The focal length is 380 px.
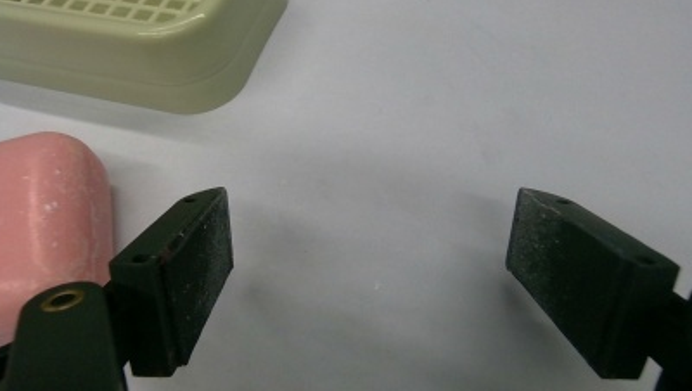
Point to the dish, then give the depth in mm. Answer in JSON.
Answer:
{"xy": [137, 42], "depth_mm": 114}

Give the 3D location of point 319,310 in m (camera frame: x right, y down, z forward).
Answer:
(-0.007, 0.032, 0.104)

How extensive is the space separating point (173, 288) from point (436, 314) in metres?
0.070

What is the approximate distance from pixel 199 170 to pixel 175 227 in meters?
0.061

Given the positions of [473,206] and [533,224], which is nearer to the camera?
[533,224]

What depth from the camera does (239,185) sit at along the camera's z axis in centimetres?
12.4

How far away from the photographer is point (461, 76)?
0.145 m

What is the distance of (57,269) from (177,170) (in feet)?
0.163

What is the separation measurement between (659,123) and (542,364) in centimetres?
9.8

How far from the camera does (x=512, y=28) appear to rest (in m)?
0.157

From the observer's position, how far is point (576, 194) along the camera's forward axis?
120 millimetres

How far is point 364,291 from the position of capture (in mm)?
107

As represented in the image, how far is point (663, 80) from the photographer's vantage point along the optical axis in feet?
0.469

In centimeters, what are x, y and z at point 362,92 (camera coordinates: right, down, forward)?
(0.6, -3.9, 14.2)

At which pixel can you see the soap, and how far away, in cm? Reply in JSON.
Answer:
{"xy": [33, 224], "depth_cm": 8.8}

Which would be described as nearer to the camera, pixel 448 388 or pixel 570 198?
pixel 448 388

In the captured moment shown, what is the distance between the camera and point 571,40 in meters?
0.154

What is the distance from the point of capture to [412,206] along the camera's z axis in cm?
11.9

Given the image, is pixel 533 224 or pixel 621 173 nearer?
pixel 533 224
